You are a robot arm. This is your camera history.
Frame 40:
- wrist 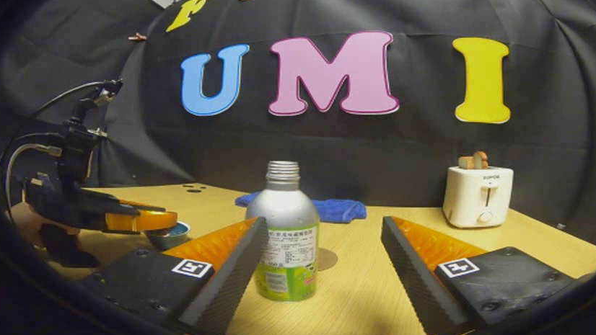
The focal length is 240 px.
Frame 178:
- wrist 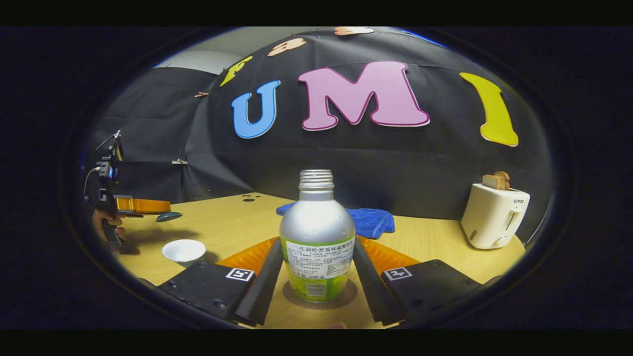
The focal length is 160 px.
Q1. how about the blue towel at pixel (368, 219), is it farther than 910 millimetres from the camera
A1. No.

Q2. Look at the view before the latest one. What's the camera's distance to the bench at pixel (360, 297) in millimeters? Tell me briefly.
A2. Depth: 201 millimetres.

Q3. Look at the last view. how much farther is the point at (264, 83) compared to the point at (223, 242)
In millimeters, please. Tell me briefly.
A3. 231 millimetres farther.

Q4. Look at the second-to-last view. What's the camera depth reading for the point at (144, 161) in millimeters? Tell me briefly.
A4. 731 millimetres, roughly.

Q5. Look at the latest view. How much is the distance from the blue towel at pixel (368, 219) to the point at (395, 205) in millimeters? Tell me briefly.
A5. Best guess: 124 millimetres.

